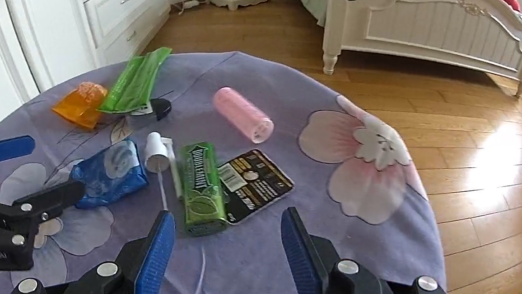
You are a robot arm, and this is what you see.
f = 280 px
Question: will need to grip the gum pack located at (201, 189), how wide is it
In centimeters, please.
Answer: 3.0

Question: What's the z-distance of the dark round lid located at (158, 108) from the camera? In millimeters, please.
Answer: 293

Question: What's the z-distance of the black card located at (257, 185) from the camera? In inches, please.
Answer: 8.8

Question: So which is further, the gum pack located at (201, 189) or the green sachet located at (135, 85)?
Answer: green sachet

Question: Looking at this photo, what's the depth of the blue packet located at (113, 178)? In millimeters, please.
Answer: 219

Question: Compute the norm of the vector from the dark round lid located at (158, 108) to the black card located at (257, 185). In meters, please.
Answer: 0.142

